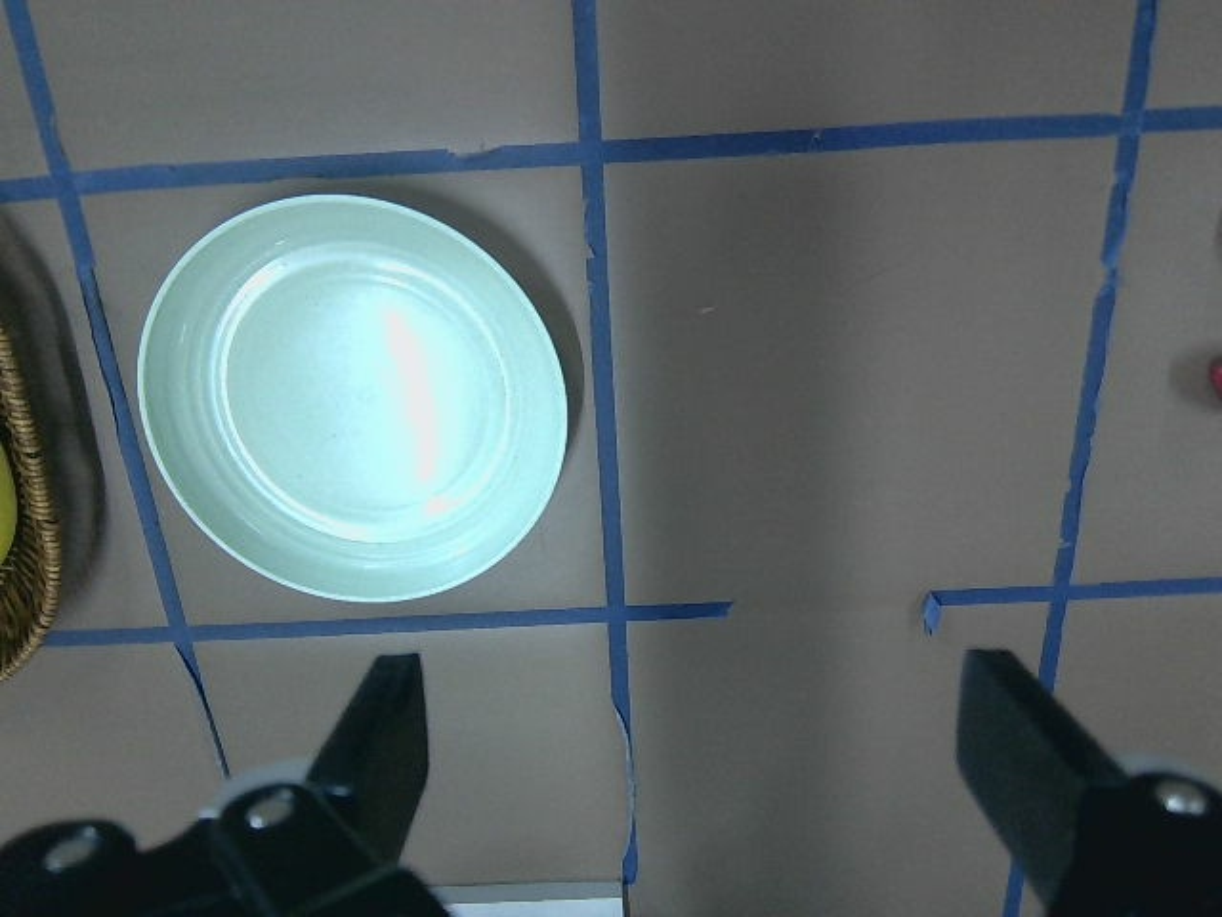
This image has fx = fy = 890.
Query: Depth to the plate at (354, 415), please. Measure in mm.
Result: About 433 mm from the camera.
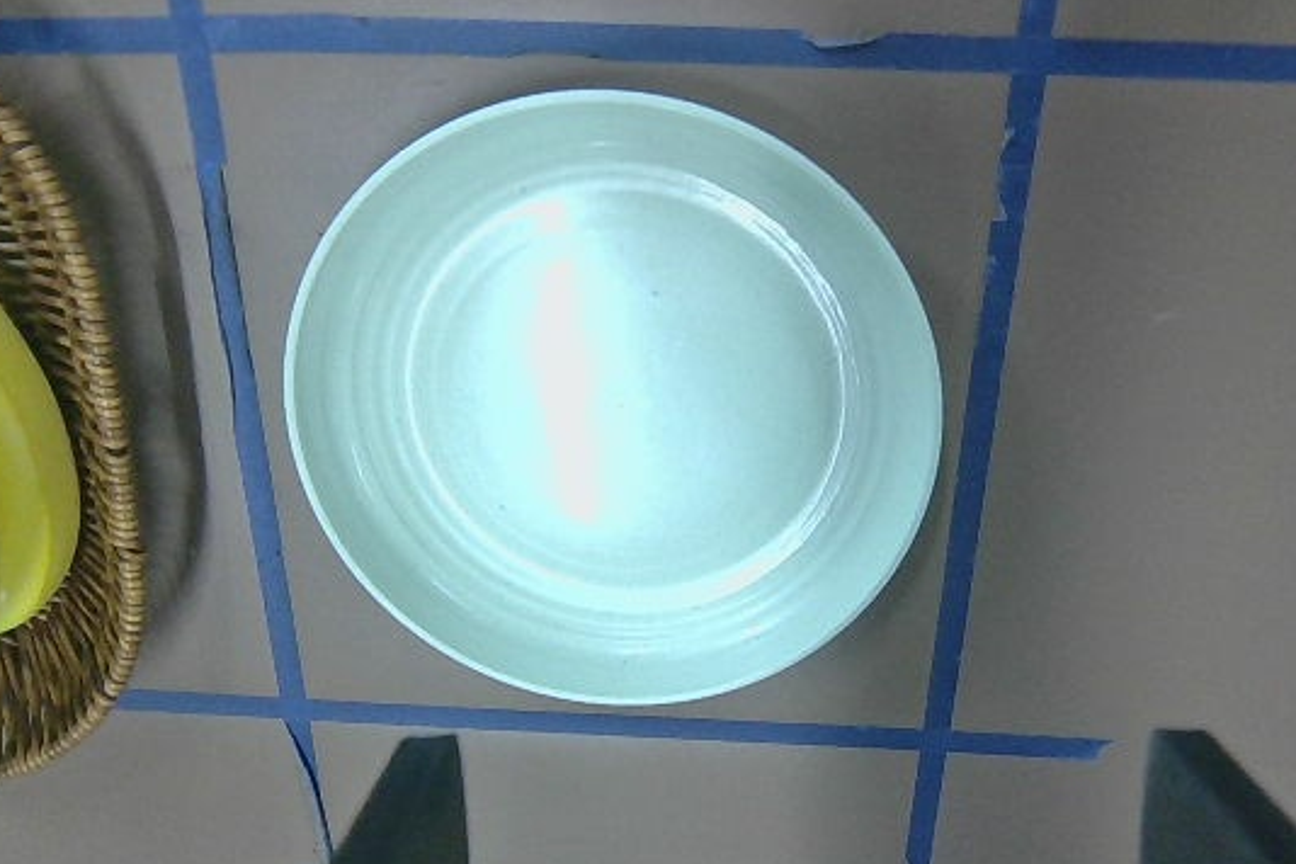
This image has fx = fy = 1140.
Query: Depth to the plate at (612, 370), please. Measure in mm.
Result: About 353 mm from the camera.
